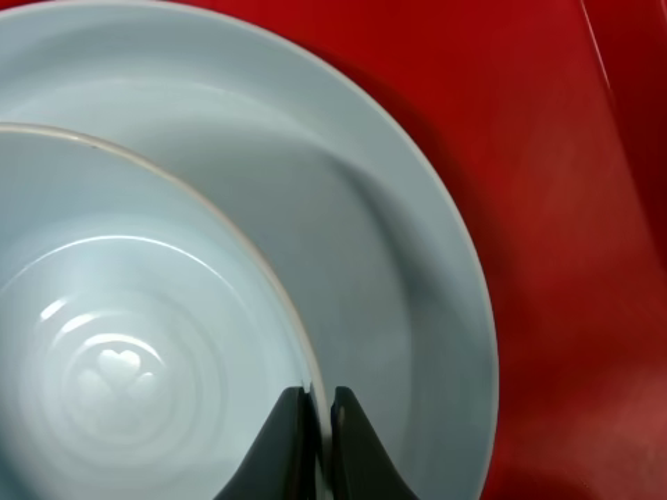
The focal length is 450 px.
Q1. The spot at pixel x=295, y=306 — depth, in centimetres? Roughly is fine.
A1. approx. 12 cm

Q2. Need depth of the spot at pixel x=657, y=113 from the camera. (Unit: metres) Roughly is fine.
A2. approx. 0.12 m

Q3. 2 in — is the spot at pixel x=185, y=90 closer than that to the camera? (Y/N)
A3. N

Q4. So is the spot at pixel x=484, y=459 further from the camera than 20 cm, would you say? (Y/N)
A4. N

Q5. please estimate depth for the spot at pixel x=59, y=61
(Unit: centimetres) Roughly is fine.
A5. approx. 11 cm

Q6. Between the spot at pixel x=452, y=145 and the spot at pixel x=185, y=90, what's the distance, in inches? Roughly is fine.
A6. approx. 3 in

